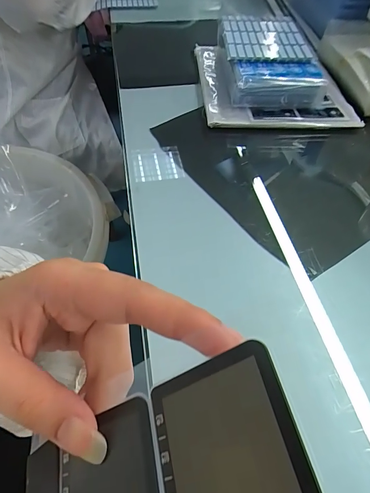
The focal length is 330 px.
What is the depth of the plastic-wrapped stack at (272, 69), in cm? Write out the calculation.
Edges: (226, 75), (324, 75)
Actual size ≈ 14.8 cm
Apparent size = 324 - 226 = 98 px
Depth = focal length · actual size / apparent size = 330 · 14.8 / 98 = 49.8 cm
